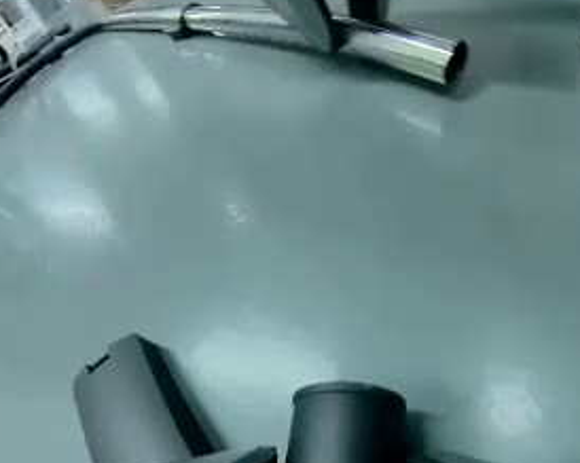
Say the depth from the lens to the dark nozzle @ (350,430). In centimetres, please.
Roughly 8.2 centimetres.
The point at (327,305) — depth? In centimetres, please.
Somewhere near 14.2 centimetres.
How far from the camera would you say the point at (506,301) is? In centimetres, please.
11.7 centimetres, roughly.
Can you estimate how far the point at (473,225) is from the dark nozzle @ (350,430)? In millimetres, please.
Close to 114 millimetres.
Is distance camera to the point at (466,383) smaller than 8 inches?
Yes
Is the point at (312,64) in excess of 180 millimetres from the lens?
Yes
